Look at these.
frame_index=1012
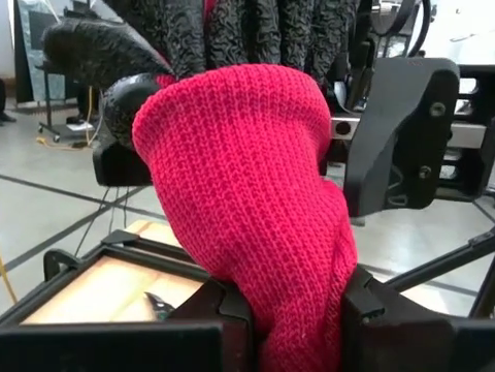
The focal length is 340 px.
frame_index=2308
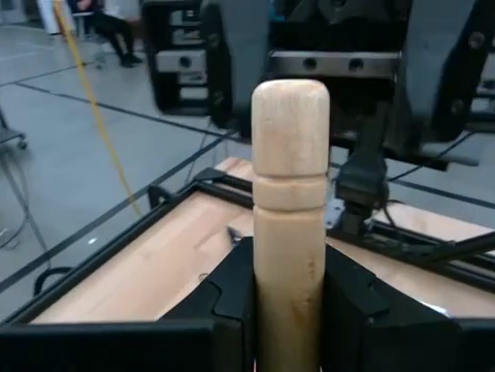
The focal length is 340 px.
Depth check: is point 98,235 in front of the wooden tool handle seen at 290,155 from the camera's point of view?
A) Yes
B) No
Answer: B) No
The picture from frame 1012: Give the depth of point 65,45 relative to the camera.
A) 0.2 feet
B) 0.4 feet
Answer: B) 0.4 feet
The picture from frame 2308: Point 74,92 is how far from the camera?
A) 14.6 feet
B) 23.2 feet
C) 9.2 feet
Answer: A) 14.6 feet
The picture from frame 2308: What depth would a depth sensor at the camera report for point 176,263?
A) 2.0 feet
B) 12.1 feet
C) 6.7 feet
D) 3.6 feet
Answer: A) 2.0 feet
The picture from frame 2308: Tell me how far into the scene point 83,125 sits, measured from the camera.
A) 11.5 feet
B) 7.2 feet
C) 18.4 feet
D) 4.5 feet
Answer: A) 11.5 feet
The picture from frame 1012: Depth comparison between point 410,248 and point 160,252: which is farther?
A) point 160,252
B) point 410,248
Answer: B) point 410,248
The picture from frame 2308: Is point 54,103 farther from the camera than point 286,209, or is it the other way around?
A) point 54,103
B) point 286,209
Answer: A) point 54,103
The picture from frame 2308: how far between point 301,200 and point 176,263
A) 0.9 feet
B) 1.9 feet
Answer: B) 1.9 feet
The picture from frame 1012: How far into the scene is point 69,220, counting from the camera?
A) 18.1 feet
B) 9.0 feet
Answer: B) 9.0 feet
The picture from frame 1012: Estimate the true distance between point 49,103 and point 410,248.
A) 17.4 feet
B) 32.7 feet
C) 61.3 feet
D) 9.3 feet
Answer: A) 17.4 feet
